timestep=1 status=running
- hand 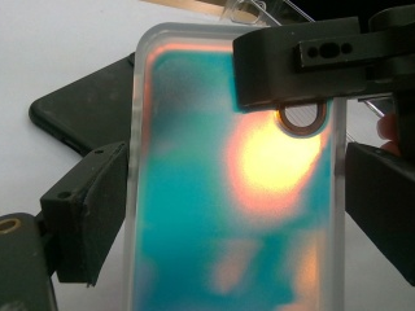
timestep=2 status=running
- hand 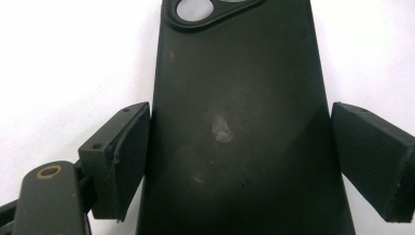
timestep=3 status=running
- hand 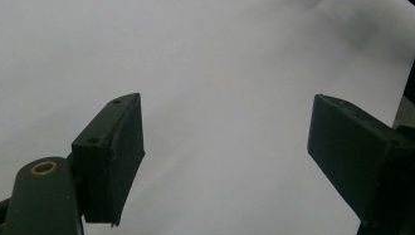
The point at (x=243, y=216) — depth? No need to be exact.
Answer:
Roughly 173 mm.
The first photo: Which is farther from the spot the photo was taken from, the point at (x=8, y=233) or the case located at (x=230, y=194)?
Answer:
The case located at (x=230, y=194).
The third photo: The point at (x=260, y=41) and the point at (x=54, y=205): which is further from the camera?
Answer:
The point at (x=260, y=41).
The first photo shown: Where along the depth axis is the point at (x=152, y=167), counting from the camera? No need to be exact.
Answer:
Roughly 91 mm.
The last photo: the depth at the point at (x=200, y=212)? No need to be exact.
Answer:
Roughly 164 mm.
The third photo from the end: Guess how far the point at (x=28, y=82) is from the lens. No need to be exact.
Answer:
Roughly 204 mm.
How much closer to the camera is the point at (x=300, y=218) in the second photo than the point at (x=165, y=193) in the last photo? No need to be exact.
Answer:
84 mm.
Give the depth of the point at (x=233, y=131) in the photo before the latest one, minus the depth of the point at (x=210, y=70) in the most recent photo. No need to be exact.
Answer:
-137 mm.
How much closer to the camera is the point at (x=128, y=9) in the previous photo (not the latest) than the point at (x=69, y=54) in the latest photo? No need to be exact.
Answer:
40 mm.
